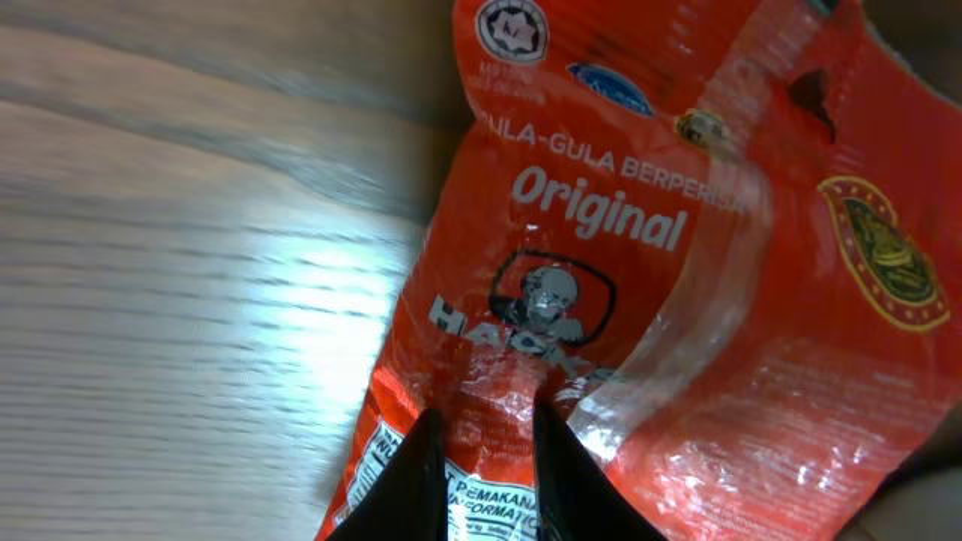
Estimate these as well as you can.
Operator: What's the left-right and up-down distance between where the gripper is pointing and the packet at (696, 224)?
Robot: right by 43 millimetres; up by 39 millimetres
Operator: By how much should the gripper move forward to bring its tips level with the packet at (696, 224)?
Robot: 19 millimetres
